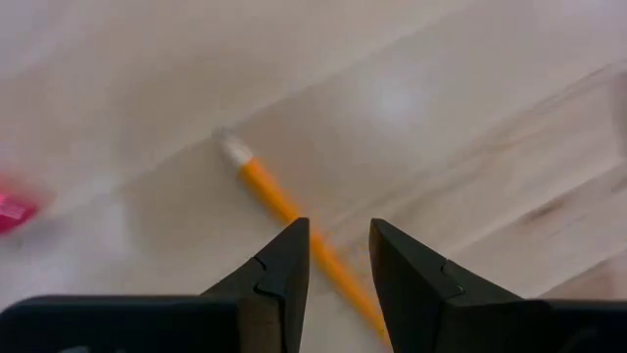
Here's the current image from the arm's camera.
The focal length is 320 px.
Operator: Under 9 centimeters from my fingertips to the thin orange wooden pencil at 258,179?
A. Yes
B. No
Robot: A
